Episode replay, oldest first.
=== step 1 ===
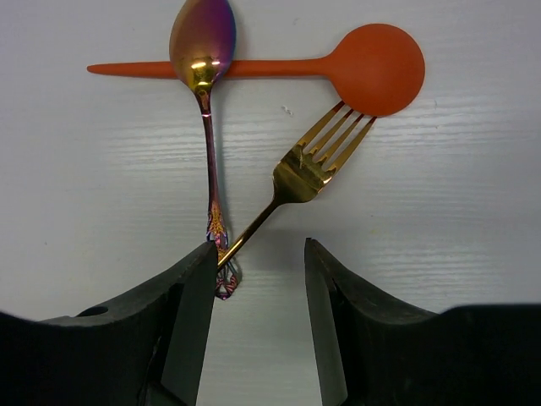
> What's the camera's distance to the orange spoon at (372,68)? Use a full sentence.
Looking through the camera, the orange spoon at (372,68) is about 15.1 cm away.
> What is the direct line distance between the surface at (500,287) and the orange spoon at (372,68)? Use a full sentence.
As the crow flies, the surface at (500,287) to the orange spoon at (372,68) is 12.5 cm.
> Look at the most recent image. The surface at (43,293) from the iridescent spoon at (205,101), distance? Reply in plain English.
Straight-line distance, the surface at (43,293) to the iridescent spoon at (205,101): 15.9 cm.
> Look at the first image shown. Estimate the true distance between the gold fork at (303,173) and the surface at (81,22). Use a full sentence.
A string stretched from the gold fork at (303,173) to the surface at (81,22) would measure 14.6 cm.
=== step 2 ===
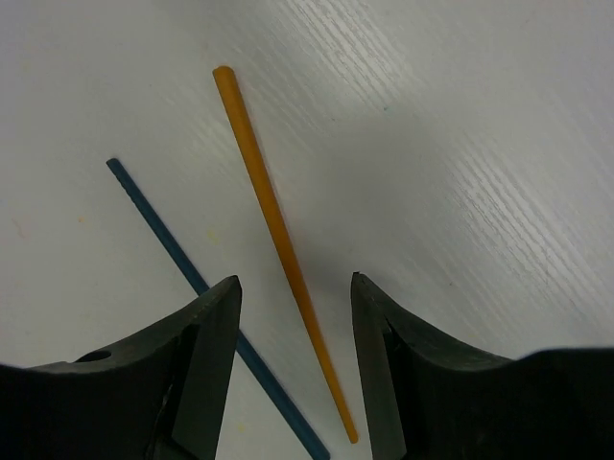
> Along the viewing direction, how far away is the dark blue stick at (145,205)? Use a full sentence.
The dark blue stick at (145,205) is at a depth of 17.5 cm.
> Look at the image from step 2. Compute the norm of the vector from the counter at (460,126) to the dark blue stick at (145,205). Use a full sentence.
The estimated distance from the dark blue stick at (145,205) to the counter at (460,126) is 14.0 cm.
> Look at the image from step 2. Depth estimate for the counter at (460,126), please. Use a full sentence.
The range from the camera to the counter at (460,126) is 14.2 cm.
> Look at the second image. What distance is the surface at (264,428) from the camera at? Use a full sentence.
The distance between the lens and the surface at (264,428) is 20.3 cm.
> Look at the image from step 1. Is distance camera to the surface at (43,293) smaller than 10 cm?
No.
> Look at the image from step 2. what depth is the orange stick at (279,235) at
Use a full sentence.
The distance from the camera to the orange stick at (279,235) is 16.6 cm.
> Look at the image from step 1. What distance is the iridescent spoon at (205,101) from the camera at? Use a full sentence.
The z-distance from the camera to the iridescent spoon at (205,101) is 16.2 cm.
